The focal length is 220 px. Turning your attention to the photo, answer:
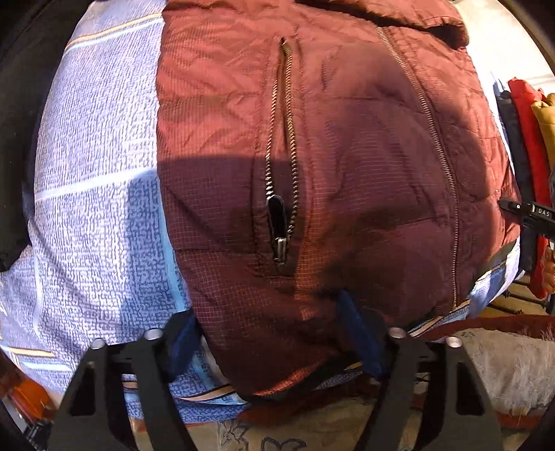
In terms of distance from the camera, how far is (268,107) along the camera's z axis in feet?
0.357

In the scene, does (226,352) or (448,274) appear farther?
(448,274)

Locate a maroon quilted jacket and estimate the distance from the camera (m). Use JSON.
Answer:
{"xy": [347, 138], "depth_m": 0.114}

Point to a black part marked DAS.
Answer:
(528, 212)

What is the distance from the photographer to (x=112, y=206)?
0.117m

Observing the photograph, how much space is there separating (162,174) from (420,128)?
0.595 feet

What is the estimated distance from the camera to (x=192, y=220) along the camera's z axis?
0.099 m

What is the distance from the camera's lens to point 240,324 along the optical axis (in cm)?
9.1

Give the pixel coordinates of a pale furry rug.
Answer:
[504,369]

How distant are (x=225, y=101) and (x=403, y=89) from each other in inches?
5.54

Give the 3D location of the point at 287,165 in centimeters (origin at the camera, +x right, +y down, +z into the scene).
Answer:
(0.5, -3.0, 10.7)

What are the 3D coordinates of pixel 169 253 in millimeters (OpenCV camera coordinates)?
(-69, 17, 125)

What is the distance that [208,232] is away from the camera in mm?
100

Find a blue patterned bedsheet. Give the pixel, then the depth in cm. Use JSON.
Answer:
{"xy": [95, 173], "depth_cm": 11.2}

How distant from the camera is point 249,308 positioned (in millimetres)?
93

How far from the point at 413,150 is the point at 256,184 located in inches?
4.33

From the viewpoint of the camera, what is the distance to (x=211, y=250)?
0.100 metres

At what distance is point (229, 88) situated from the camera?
10.8cm

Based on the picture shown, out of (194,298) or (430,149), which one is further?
(430,149)

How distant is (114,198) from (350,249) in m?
0.155
